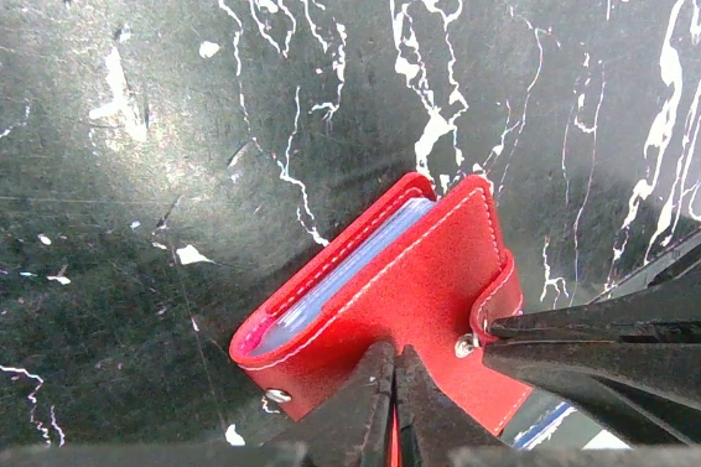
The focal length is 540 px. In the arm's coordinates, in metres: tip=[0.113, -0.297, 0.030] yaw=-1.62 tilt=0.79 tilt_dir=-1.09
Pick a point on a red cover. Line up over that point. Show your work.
Red cover: at (437, 285)
Where the gripper would land: (354, 325)
Error right in the picture ≈ 0.015 m
Error up in the picture ≈ 0.017 m
Picture right, in the arm's axes = (cos(yaw), sin(yaw)) = (cos(-1.62), sin(-1.62)) = (-0.049, -0.999)
Picture up, in the arm's axes = (-sin(yaw), cos(yaw)) = (0.999, -0.049)
Move = error right × picture right + error up × picture up = 0.015 × (-0.049, -0.999) + 0.017 × (0.999, -0.049) = (0.016, -0.016) m
Target = tip + move = (0.113, -0.297) + (0.016, -0.016) = (0.129, -0.313) m
Length of the move = √(0.016² + (-0.016)²) = 0.023 m
Lined up before moving (within 0.02 m)? 0.023 ≥ 0.02, so no
